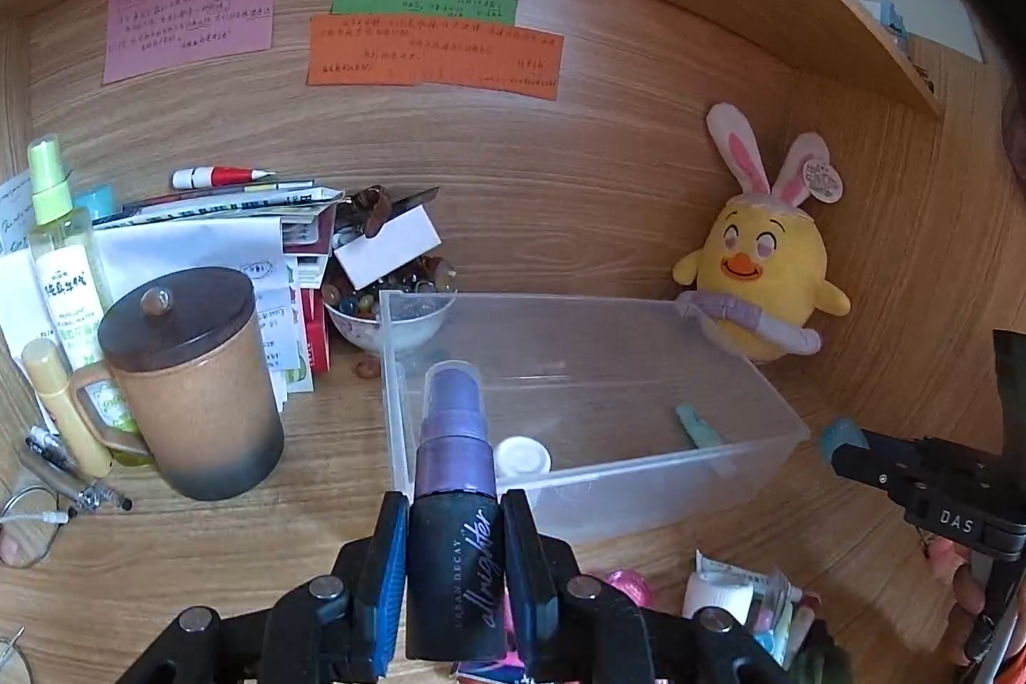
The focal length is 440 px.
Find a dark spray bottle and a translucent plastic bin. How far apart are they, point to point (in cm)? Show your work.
Dark spray bottle: at (454, 552), depth ≈ 9.8 cm
Translucent plastic bin: at (581, 375), depth ≈ 35.5 cm
Difference across the image ≈ 11.7 cm
Depth difference = 35.5 − 9.8 = 25.7 cm
Total distance = √(difference across the image² + depth difference²) = √(11.7² + 25.7²) = 28.2 cm
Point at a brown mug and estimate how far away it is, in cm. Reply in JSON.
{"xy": [181, 343], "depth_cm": 16.3}
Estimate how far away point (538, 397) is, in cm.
33.0
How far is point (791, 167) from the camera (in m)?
0.33
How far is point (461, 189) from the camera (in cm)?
35.4
